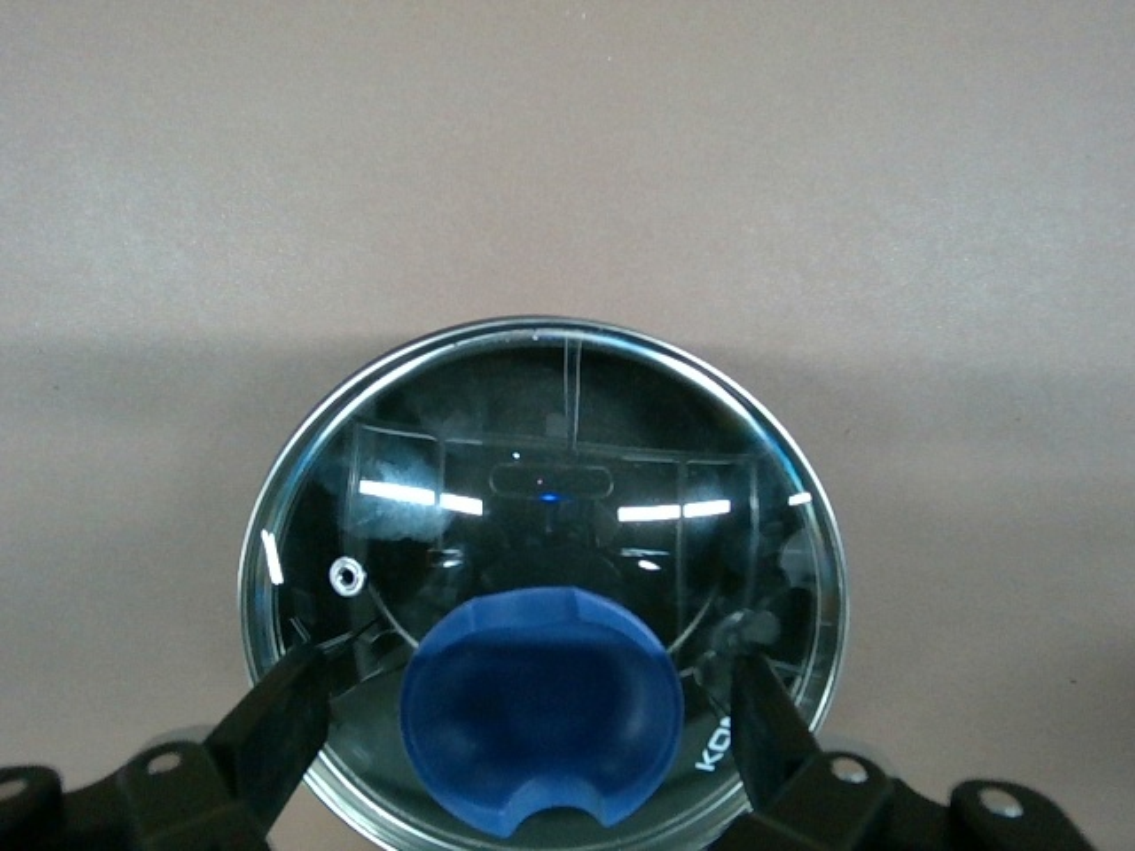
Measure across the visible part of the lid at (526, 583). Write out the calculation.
Real size ≈ 16.9 cm
Opposite edges: (240, 585), (843, 581)
Size in pixels = √((843 − 240)² + (585 − 581)²) = 603 px
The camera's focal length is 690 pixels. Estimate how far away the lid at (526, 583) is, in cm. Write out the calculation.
Depth = focal length × real size ÷ size in pixels = 690 × 16.9 ÷ 603 = 19.3 cm
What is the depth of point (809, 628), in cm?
19.3
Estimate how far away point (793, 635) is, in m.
0.194
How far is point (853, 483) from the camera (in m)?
0.274
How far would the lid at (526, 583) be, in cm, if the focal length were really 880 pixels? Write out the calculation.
Depth = focal length × real size ÷ size in pixels = 880 × 16.9 ÷ 603 = 24.7 cm
